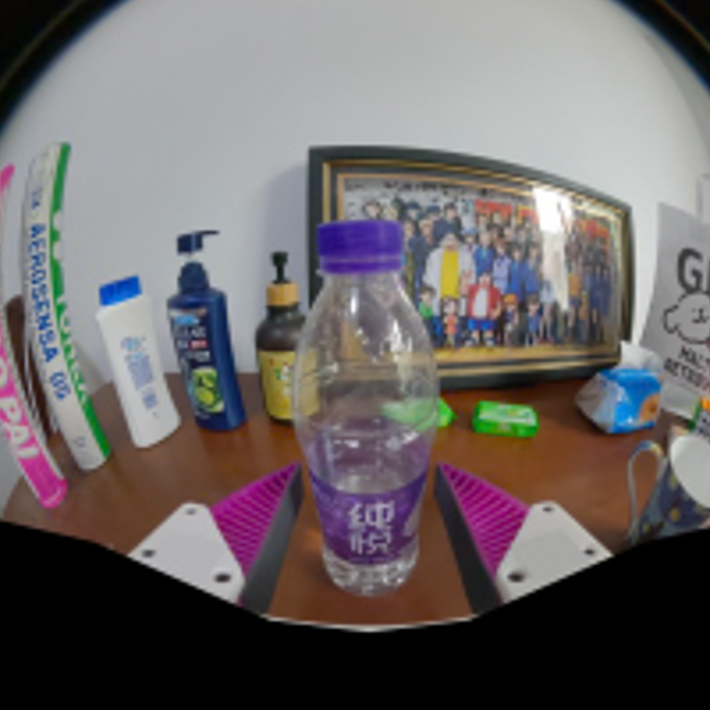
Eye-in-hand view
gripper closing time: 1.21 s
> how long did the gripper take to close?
1.21 s
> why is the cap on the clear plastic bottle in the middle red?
it's not red, it's purple
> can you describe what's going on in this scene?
a gripper with two purple ribbed fingers is reaching over a brown tabletop, with a clear plastic bottle standing between them. behind it are some toiletry bottles, a framed cartoon group picture, small packets and a mug. the wall at the back is plain and pale.
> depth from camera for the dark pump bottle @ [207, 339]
31 centimetres
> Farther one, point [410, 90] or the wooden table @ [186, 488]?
point [410, 90]
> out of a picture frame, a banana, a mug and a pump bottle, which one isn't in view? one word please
banana
